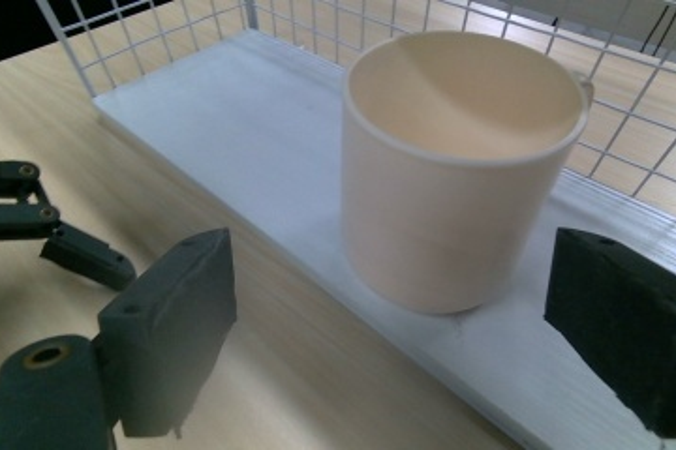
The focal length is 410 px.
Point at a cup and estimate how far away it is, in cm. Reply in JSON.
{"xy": [455, 169], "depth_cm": 11.9}
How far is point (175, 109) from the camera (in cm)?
28.9
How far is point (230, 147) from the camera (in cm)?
26.3
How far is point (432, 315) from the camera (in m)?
0.18
